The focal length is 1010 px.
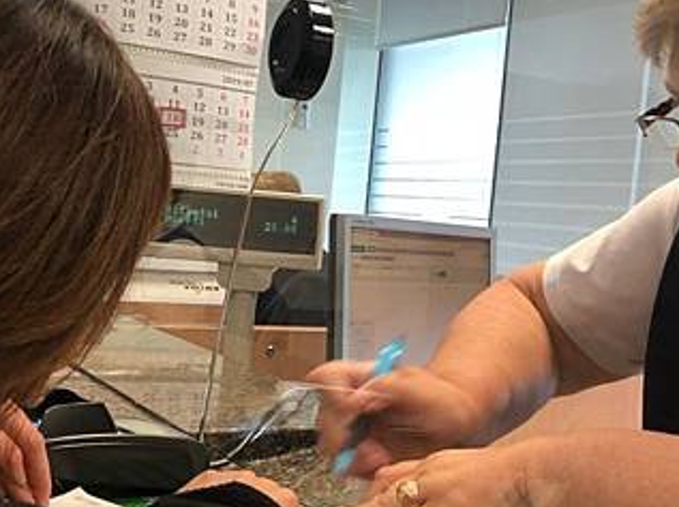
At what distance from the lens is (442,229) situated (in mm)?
1503

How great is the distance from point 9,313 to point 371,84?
110cm

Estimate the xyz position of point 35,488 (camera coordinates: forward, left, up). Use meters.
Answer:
(0.75, 0.22, -0.17)

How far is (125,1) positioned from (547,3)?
0.81m

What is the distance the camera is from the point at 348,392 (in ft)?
3.28

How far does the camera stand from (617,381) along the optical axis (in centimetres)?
113

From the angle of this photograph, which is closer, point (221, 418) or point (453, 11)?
point (221, 418)

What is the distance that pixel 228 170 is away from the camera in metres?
1.36

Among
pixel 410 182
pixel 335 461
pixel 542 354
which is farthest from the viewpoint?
pixel 410 182

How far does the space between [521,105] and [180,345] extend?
0.81 meters

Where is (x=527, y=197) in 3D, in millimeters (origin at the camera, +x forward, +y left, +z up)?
(1659, -311, 92)

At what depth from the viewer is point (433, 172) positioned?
5.94 feet

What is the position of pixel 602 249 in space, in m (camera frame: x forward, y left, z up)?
(1.16, -0.31, 0.00)

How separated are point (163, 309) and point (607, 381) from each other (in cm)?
66

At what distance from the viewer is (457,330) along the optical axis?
111 centimetres

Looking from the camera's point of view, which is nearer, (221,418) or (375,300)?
(221,418)

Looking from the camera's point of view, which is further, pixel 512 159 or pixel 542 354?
pixel 512 159

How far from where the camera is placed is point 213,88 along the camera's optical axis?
1.32 m

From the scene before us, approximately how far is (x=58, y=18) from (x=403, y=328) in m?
0.75

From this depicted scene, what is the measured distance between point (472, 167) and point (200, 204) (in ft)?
2.14

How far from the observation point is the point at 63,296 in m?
0.56

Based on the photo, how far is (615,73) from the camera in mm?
1354

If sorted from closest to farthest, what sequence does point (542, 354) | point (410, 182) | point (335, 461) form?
1. point (335, 461)
2. point (542, 354)
3. point (410, 182)
